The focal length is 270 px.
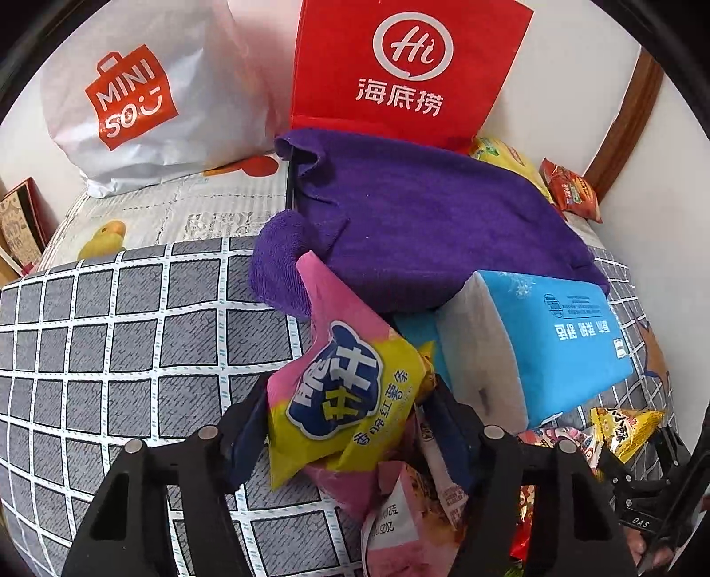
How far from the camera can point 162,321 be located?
0.452ft

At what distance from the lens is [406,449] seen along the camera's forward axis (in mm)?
97

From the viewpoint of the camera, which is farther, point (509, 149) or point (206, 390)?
point (509, 149)

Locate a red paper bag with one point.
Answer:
(399, 71)

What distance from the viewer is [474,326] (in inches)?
5.35

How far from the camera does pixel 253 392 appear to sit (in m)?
0.093

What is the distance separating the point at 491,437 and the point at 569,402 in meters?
0.078

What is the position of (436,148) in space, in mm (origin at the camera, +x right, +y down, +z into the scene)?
(103, -188, 271)

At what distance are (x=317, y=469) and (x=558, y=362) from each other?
0.124 m

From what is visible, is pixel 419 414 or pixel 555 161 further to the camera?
pixel 555 161

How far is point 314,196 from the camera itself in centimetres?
21.2

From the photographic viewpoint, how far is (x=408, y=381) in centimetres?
9.0

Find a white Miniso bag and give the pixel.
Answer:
(142, 97)

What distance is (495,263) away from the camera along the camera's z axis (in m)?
0.218

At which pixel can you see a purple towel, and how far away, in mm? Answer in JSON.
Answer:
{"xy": [422, 221], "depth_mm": 232}

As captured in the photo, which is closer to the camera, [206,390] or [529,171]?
[206,390]

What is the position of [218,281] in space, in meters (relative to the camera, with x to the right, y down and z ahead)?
(-0.082, -0.017, 0.157)

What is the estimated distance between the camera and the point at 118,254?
5.64 inches

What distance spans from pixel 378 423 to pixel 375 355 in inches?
0.93

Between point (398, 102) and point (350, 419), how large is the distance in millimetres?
299
